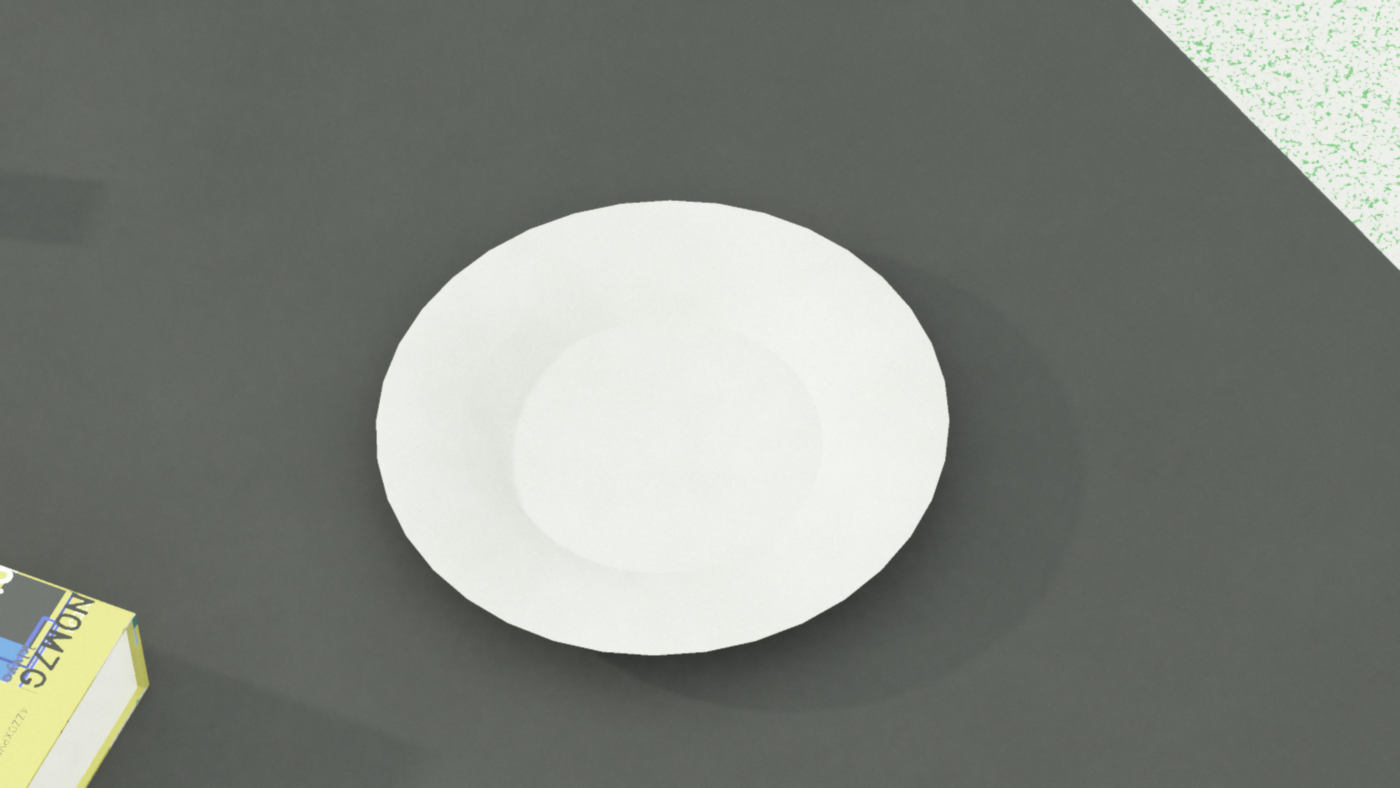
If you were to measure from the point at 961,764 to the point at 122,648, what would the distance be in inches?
8.49

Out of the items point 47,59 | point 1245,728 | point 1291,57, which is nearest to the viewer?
point 1245,728

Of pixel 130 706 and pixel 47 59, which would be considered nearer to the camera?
pixel 130 706

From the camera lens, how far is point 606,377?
148.3 centimetres

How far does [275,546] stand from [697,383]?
121mm

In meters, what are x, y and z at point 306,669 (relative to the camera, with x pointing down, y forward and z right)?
(0.071, 1.432, -0.102)

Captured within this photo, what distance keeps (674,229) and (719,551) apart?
103 millimetres

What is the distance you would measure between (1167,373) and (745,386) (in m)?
0.11

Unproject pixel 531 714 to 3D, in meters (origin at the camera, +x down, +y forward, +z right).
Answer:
(0.082, 1.421, -0.043)

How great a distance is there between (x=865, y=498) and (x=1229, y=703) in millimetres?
110

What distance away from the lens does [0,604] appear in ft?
4.62

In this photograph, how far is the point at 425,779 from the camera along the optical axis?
4.626 ft

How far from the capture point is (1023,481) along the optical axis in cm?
146.2

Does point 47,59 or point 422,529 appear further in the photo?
point 47,59

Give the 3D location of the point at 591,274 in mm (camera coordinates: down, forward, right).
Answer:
(-32, 1496, -29)

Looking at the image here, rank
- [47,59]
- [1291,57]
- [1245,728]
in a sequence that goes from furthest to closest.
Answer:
[1291,57] → [47,59] → [1245,728]

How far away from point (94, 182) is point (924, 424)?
9.81 inches

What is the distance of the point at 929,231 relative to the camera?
151.6 cm

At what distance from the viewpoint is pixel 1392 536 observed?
1.45 metres

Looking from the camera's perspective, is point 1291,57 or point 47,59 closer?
point 47,59

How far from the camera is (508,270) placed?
149.5cm

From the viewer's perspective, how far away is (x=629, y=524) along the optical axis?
4.766 feet

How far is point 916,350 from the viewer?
1.47 meters
